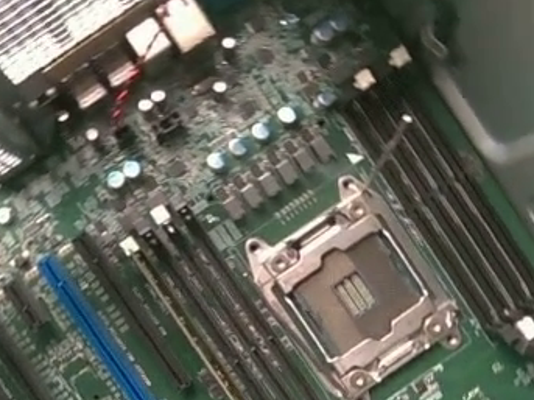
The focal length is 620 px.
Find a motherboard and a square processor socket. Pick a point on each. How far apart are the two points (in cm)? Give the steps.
Motherboard: pixel (262, 248), depth: about 30.6 cm
Square processor socket: pixel (347, 280), depth: about 30.8 cm
Offset across the image: about 4.6 cm
Depth offset = 30.8 - 30.6 = 0.2 cm
Total distance = sqrt(offset across the image^2 + depth offset^2) = sqrt(4.6^2 + 0.2^2) = 4.6 cm
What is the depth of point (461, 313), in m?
0.312
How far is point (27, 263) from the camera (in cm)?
30.5
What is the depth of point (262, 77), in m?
0.307
